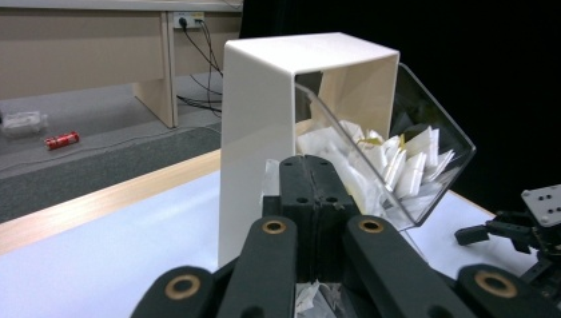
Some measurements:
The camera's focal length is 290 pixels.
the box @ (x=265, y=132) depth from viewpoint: 0.20 m.
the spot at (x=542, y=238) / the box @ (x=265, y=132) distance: 0.37 m.
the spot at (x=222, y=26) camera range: 1.60 m.
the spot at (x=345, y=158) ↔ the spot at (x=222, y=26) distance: 1.65 m.
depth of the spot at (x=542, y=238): 0.34 m.
